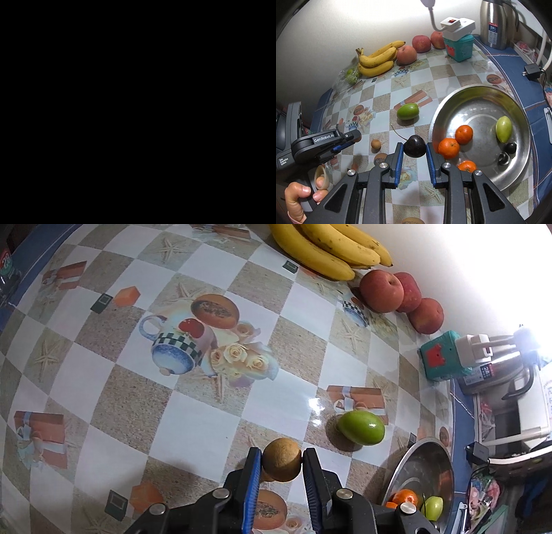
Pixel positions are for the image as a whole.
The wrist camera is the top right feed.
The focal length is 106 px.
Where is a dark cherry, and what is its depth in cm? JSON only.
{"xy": [414, 146], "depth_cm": 11.3}
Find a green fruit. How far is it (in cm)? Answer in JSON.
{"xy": [407, 111], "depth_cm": 23.0}
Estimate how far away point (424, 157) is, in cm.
21.0
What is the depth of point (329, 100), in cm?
47.9
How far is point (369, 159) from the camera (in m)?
0.247
